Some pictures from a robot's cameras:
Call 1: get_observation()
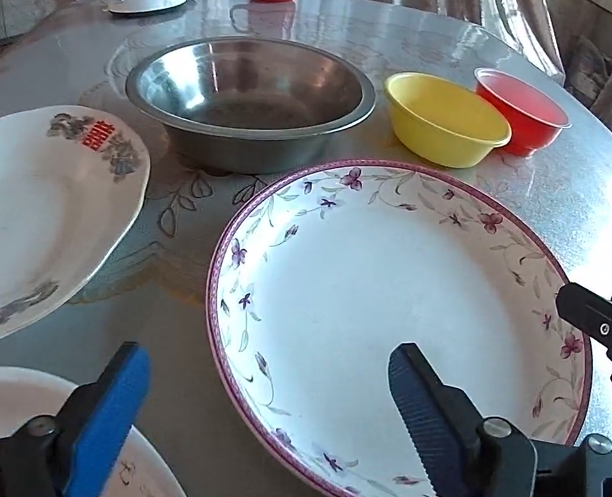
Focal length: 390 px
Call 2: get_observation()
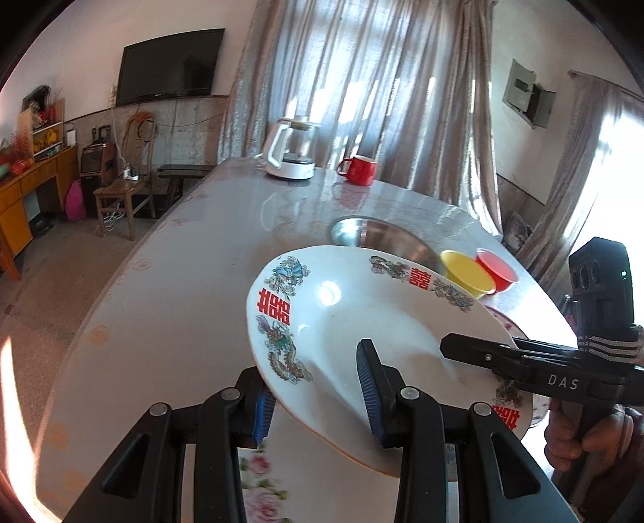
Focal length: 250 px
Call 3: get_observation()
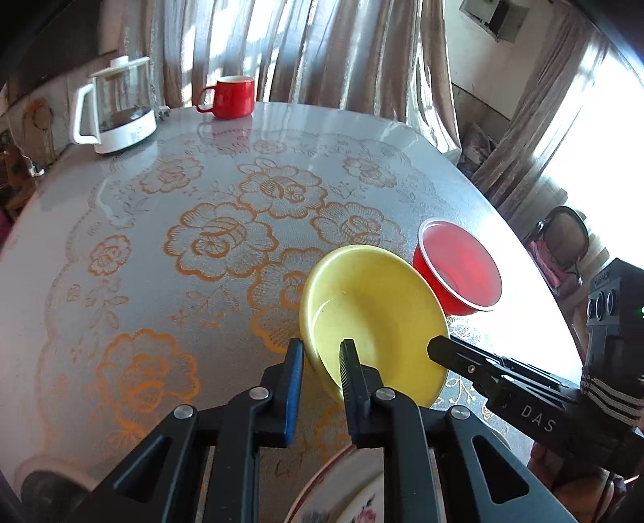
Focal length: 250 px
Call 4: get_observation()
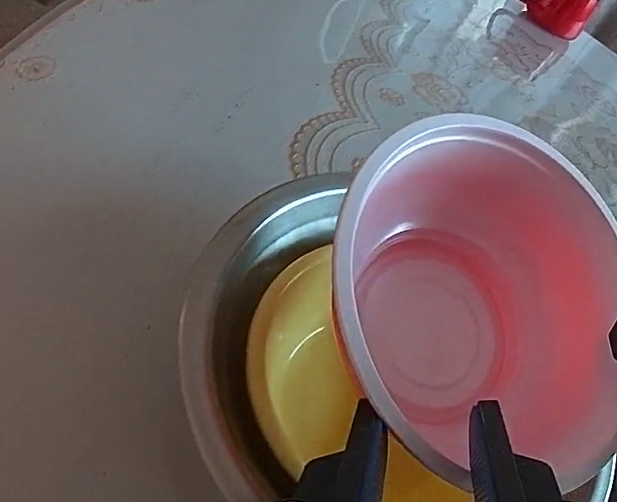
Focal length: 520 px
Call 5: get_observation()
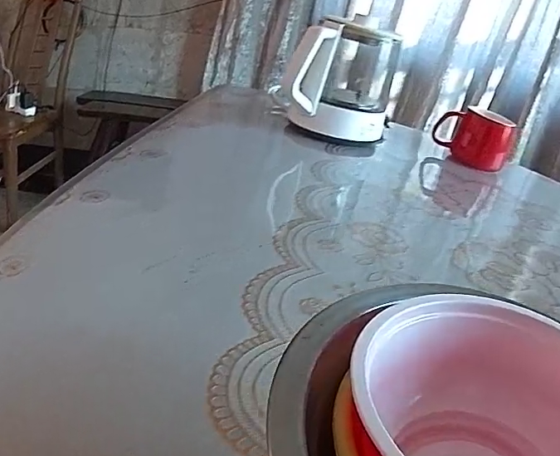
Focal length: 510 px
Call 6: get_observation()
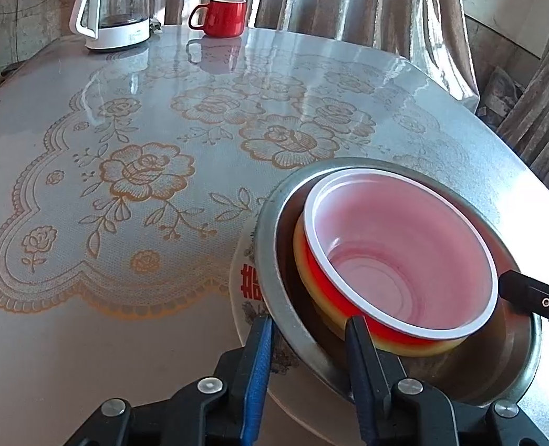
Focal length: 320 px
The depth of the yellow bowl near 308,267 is five inches.
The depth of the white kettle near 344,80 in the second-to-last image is twenty-six inches.
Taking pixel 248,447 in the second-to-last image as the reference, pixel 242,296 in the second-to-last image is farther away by four inches.
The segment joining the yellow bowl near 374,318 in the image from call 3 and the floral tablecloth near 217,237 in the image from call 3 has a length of seven inches.
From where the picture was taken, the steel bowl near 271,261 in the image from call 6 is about five inches away.
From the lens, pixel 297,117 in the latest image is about fifteen inches away.
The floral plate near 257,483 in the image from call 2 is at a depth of five inches.
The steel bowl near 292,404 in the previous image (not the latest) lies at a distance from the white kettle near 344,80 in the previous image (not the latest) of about twenty-three inches.
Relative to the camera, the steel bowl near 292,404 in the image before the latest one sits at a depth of five inches.
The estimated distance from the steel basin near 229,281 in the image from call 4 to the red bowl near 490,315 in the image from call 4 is four inches.
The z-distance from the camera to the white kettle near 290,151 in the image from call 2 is twenty-three inches.
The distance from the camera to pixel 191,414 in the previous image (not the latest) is ten inches.
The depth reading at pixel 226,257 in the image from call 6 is nine inches.
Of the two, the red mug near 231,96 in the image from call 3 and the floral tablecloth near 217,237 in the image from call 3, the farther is the red mug.
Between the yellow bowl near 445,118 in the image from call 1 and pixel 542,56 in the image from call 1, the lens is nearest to the yellow bowl near 445,118 in the image from call 1.
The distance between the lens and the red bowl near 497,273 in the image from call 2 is fourteen inches.
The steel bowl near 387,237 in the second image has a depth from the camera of fifteen inches.
